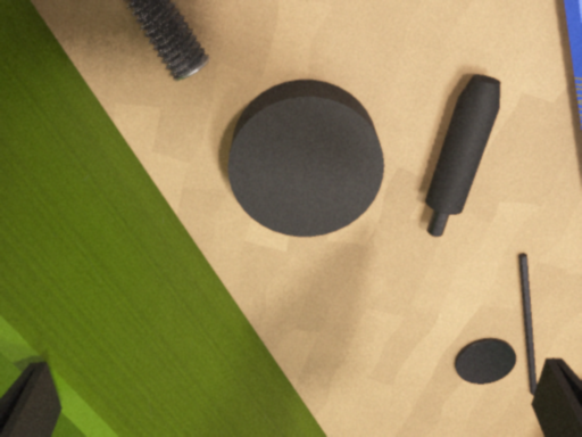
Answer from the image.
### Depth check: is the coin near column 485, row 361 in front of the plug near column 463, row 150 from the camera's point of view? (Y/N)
N.

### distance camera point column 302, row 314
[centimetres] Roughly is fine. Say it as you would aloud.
Twenty-one centimetres.

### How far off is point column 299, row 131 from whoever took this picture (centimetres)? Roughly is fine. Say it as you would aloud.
Sixteen centimetres.

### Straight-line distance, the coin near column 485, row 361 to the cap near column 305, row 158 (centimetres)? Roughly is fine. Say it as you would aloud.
Twelve centimetres.

